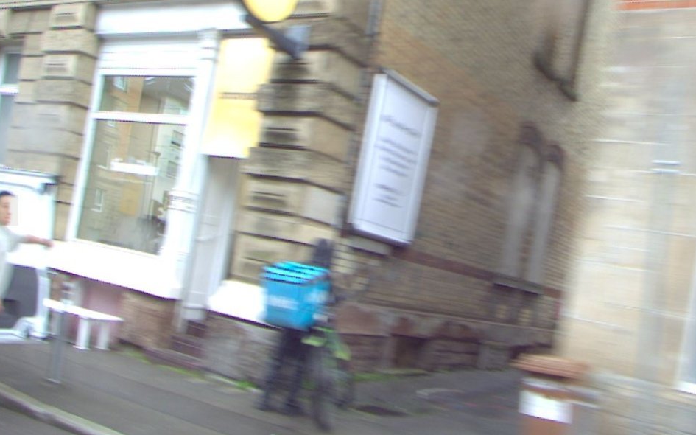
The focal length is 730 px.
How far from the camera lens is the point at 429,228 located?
9.92 meters

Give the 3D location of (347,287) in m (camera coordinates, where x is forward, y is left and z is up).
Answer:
(8.58, 0.00, -0.80)

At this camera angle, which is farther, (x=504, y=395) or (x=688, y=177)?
(x=504, y=395)

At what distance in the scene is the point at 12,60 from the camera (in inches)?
496

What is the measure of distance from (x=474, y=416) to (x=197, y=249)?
396 centimetres

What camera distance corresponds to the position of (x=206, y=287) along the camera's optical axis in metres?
9.42

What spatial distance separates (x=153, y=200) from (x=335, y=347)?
5.84m

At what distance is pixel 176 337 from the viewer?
8.77 metres

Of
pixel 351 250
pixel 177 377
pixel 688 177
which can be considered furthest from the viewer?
pixel 351 250

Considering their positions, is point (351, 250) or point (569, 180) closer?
point (351, 250)

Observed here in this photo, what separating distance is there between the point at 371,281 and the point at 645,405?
425 centimetres

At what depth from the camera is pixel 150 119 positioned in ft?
32.4

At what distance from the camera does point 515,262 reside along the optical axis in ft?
40.7

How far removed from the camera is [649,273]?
18.7ft

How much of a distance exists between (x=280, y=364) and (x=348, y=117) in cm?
293

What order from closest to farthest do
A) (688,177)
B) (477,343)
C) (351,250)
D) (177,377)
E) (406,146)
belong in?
1. (688,177)
2. (177,377)
3. (351,250)
4. (406,146)
5. (477,343)

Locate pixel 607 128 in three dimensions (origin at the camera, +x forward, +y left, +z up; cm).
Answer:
(611, -220, 72)

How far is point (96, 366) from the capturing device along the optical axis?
25.7 feet

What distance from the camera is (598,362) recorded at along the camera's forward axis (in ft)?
19.1

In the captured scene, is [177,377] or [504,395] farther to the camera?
[504,395]

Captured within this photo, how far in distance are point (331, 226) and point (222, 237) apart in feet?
6.32

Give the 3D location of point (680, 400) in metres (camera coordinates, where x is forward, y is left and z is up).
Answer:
(5.35, -2.55, -1.34)

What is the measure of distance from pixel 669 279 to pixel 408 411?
136 inches
